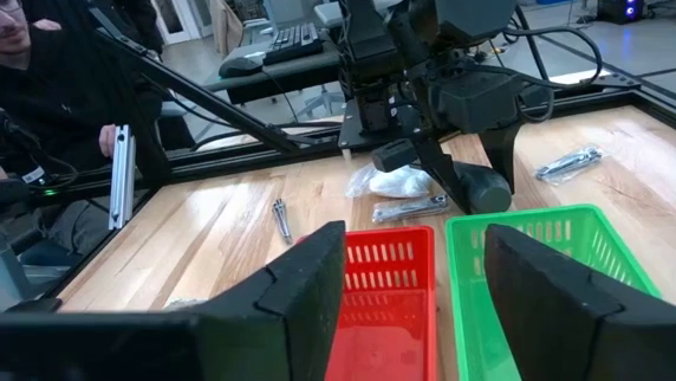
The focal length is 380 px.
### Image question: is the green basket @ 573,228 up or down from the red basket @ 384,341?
up

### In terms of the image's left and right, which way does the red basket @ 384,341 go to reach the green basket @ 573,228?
right

